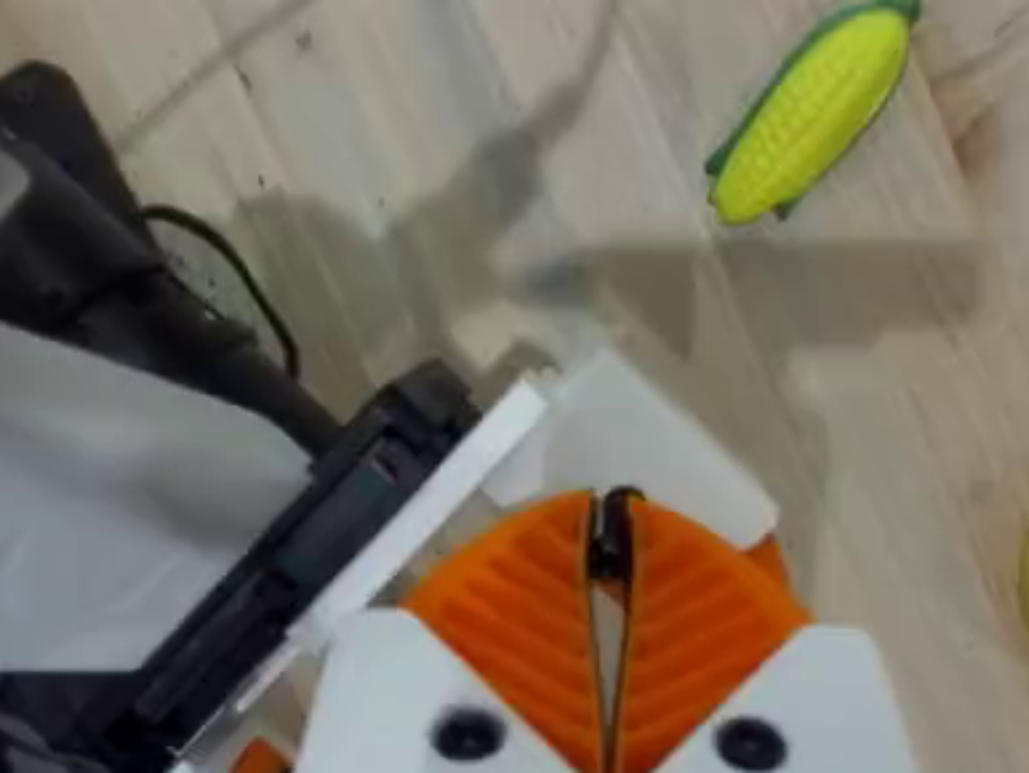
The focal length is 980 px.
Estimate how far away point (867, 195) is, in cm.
35.7
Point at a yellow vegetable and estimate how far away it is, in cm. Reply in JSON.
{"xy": [830, 89], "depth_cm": 32.1}
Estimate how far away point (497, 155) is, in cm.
36.6
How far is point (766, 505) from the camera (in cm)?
20.8
